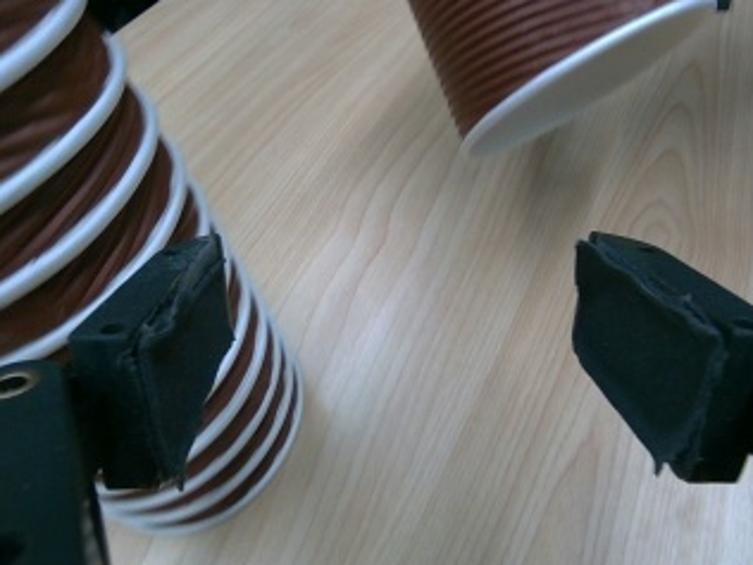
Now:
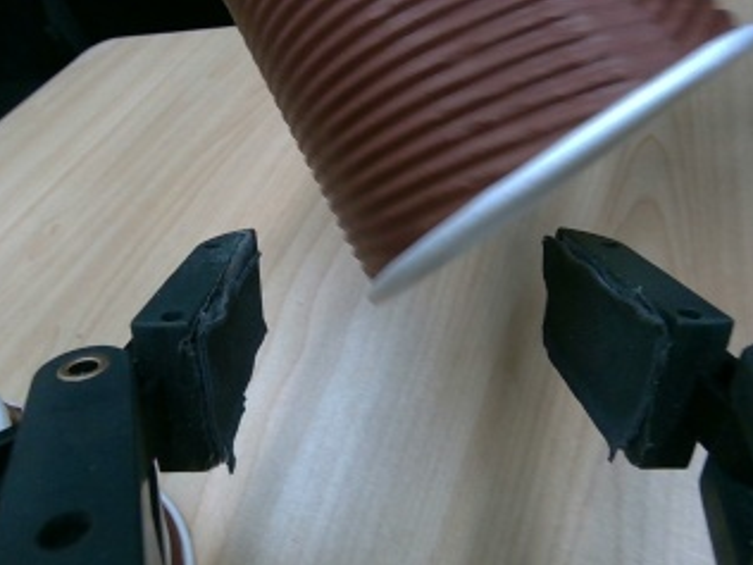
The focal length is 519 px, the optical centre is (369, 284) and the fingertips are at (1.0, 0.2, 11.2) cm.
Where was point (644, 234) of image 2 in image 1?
[666, 176]
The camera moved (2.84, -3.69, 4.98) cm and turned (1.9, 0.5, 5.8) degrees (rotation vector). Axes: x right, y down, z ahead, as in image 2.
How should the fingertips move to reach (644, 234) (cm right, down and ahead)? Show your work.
Same point in image 1: (666, 176)
Lens distortion: small
Without the rotation = (666, 176) rotated by (-1.9, -0.5, -5.8) degrees = (647, 165)
Parallax in y = 165 - 234 = -69 px
Pixels from centre = 165 - 284 = -119 px
Depth = (focal length * move down - pixels from centre * move ahead) / parallax = (519 * (-3.69) - (-119) * 4.98) / (-69) = (-1915.11 - (-592.62)) / (-69) = -1322.49 / (-69) = 19.2 cm
Right of the camera = (x - centre x) * depth / focal length = (644 - 369) * 19.2 / 519 = 10.2 cm
Down from the camera = (y - centre y) * depth / focal length = (234 - 284) * 19.2 / 519 = -1.8 cm
From the fingertips = (right, down, depth) - fingertips = (10.2, -1.8, 19.2) - (1.0, 0.2, 11.2) = (9.2, -2.0, 8.0) cm
If I closed now, would that point be between the fingertips? no
